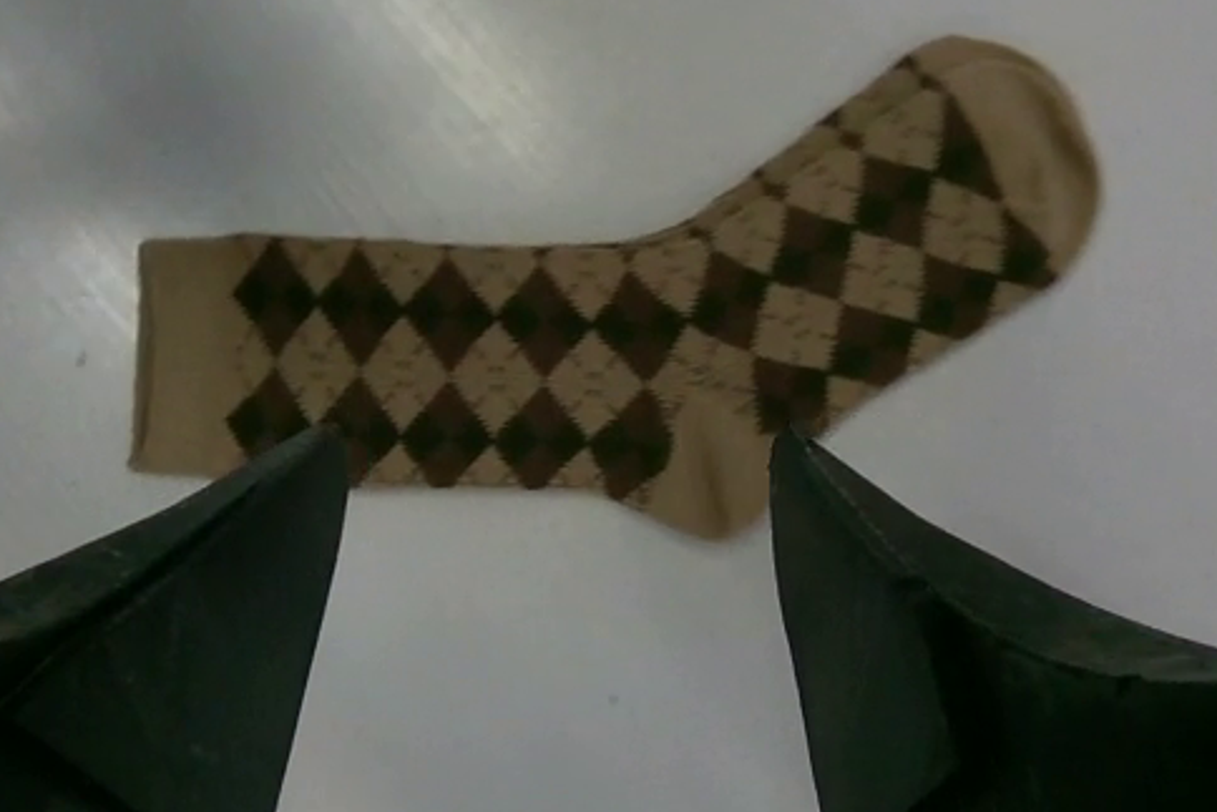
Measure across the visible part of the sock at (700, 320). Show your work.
True size: about 31.4 cm
Endpoints: (137, 464), (1090, 222)
Size in pixels = sqrt((1090 - 137)^2 + (464 - 222)^2) = 983 px
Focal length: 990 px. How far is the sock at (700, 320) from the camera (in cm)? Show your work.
Depth = focal length * true size / size in pixels = 990 * 31.4 / 983 = 31.6 cm
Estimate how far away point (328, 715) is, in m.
0.315
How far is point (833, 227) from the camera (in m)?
0.322
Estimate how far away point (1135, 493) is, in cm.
33.5
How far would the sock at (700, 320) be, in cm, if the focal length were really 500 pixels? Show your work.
Depth = focal length * true size / size in pixels = 500 * 31.4 / 983 = 16.0 cm
